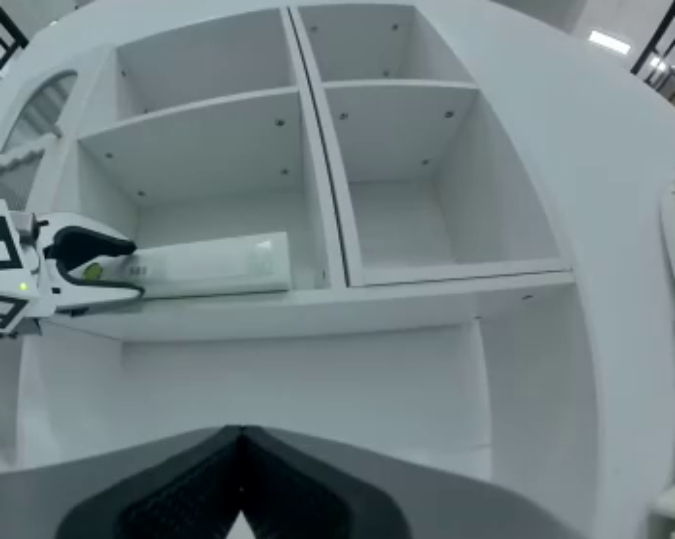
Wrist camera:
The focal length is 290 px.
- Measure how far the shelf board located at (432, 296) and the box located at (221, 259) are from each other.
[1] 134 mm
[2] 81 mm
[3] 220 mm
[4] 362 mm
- [3]
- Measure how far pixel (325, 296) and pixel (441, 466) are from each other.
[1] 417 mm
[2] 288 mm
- [1]
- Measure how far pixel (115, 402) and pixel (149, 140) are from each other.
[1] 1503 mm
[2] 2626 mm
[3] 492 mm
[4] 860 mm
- [3]
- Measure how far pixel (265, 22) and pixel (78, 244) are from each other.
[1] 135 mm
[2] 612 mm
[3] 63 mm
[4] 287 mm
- [2]
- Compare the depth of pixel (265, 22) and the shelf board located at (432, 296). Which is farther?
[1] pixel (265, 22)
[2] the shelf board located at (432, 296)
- [1]
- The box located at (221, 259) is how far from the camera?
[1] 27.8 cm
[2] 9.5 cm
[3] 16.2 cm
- [1]
